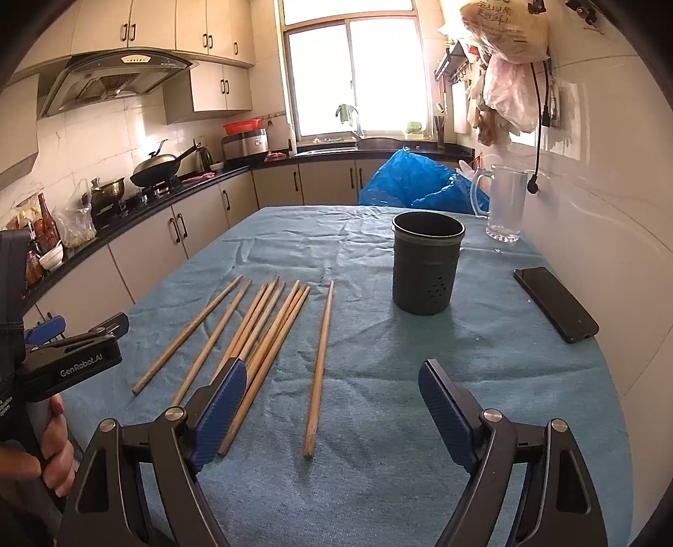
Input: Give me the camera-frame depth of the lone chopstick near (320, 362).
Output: 23.7 cm
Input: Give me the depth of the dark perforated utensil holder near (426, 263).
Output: 25.0 cm
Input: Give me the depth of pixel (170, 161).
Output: 106.0 cm
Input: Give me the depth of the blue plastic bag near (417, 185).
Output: 80.7 cm
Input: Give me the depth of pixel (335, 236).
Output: 49.1 cm
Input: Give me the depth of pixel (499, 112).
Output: 48.1 cm
